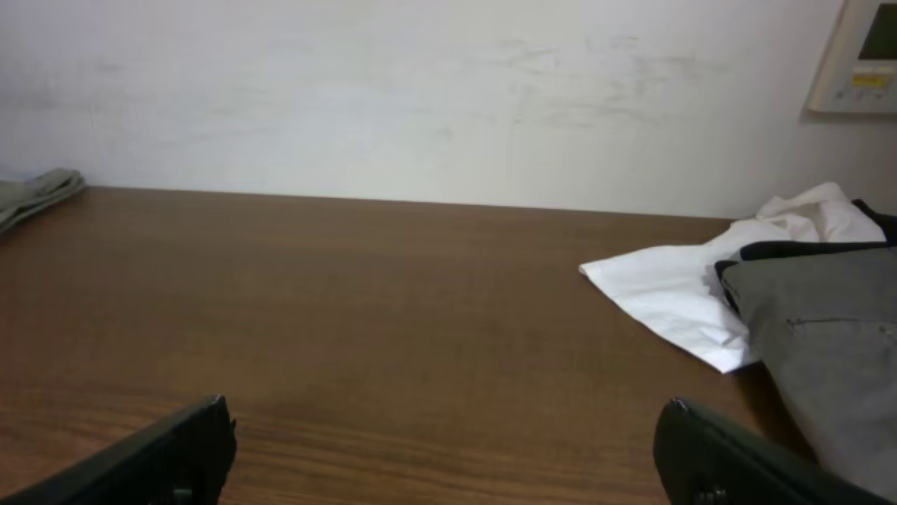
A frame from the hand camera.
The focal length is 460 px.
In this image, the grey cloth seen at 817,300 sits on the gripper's right.
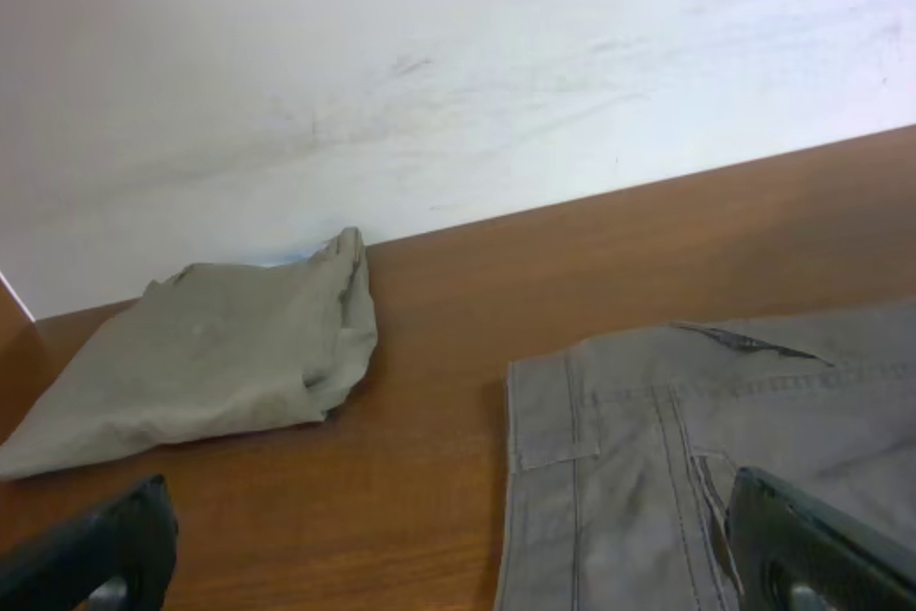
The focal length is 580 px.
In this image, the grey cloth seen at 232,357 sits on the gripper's left.
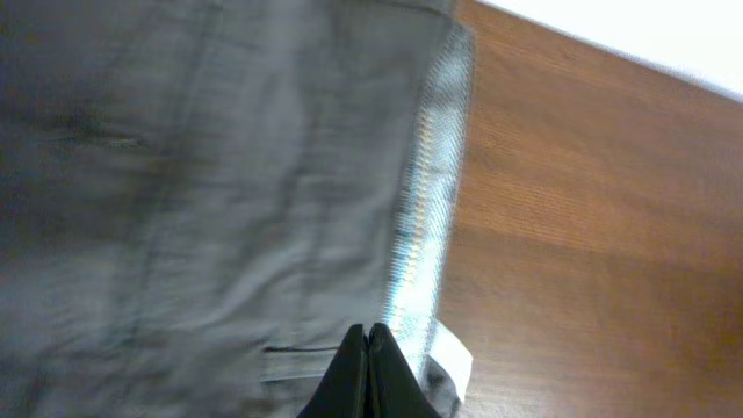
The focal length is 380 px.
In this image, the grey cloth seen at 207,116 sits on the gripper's left.
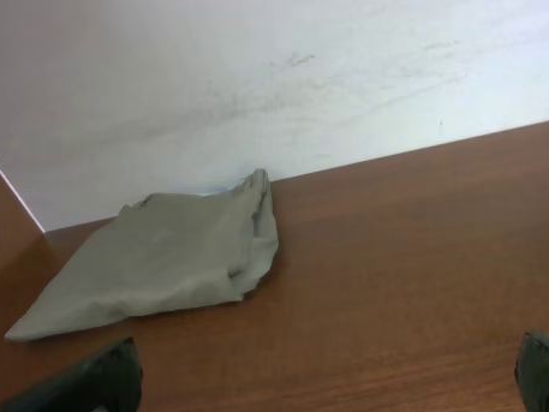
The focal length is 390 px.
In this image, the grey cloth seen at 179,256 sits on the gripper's left.
